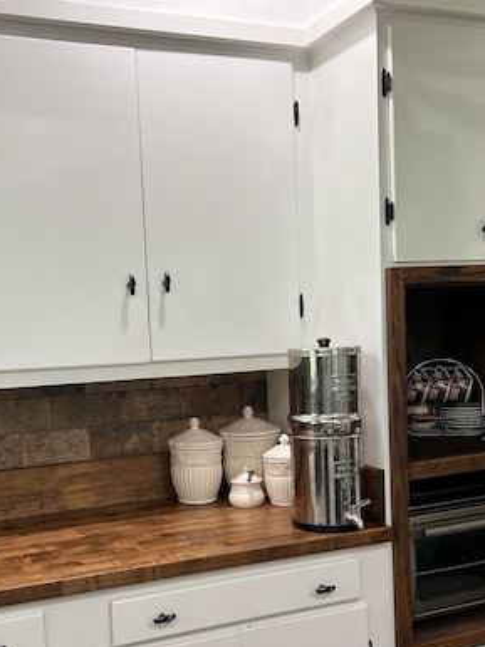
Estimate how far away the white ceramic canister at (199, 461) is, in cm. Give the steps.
Opposite edges: (194, 416), (196, 506)
True size ≈ 27.6 cm
Size in the image = √((196 - 194)² + (506 - 416)²) = 90 px
Focal length ≈ 770 px
Distance from the camera = focal length × true size / size in the image = 770 × 27.6 / 90 = 236.1 cm
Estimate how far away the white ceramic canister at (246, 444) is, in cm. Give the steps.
Opposite edges: (249, 405), (249, 471)
True size ≈ 20.9 cm
Size in the image = 471 - 405 = 66 px
Distance from the camera = focal length × true size / size in the image = 770 × 20.9 / 66 = 243.8 cm
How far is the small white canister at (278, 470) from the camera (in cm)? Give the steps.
Opposite edges: (281, 433), (285, 507)
True size ≈ 22.3 cm
Size in the image = √((285 - 281)² + (507 - 433)²) = 74 px
Distance from the camera = focal length × true size / size in the image = 770 × 22.3 / 74 = 232.0 cm
